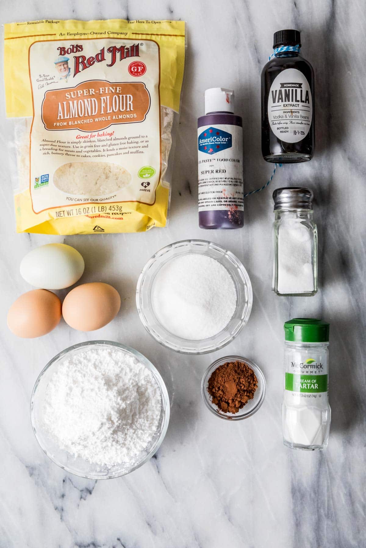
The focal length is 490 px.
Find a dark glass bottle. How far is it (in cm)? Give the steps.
Pixel: (287, 103)
Edges: (286, 30), (288, 162)
Apparent size = √((288 - 286)² + (162 - 30)²) = 132 px
True size ≈ 11.6 cm
Distance from the camera = focal length · true size / apparent size = 490 · 11.6 / 132 = 43.1 cm
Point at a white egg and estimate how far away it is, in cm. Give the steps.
Pixel: (52, 266)
Edges: (20, 269), (84, 263)
Apparent size = √((84 - 20)² + (269 - 263)²) = 64 px
True size ≈ 5.6 cm
Distance from the camera = focal length · true size / apparent size = 490 · 5.6 / 64 = 42.9 cm
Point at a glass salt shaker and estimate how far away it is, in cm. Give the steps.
Pixel: (294, 243)
Edges: (293, 187), (296, 296)
Apparent size = √((296 - 293)² + (296 - 187)²) = 109 px
True size ≈ 9.8 cm
Distance from the camera = focal length · true size / apparent size = 490 · 9.8 / 109 = 44.1 cm
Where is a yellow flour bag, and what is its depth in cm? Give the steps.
Pixel: (92, 123)
Edges: (86, 233), (101, 21)
Apparent size = √((101 - 86)² + (233 - 21)²) = 213 px
True size ≈ 19.3 cm
Distance from the camera = focal length · true size / apparent size = 490 · 19.3 / 213 = 44.4 cm
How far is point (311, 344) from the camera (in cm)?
42.9
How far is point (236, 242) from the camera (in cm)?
47.7
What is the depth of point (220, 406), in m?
0.459
